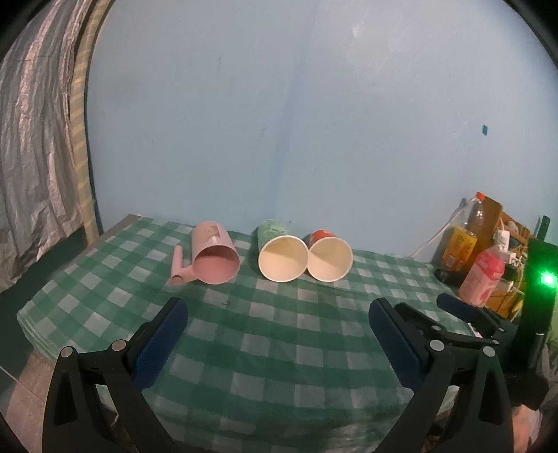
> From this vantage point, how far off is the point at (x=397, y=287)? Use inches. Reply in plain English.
From the lens, the point at (x=397, y=287) is about 16.5 inches away.
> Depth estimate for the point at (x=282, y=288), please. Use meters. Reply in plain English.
The point at (x=282, y=288) sits 0.356 meters from the camera.
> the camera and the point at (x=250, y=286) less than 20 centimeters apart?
No.
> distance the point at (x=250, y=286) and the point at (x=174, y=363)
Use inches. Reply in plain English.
The distance from the point at (x=250, y=286) to the point at (x=174, y=363) is 7.1 inches.
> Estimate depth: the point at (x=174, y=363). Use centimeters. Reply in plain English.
Seen from the camera, the point at (x=174, y=363) lies at a depth of 18.6 centimeters.
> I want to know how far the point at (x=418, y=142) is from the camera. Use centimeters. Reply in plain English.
From the viewpoint of this photo, the point at (x=418, y=142) is 42.1 centimeters away.
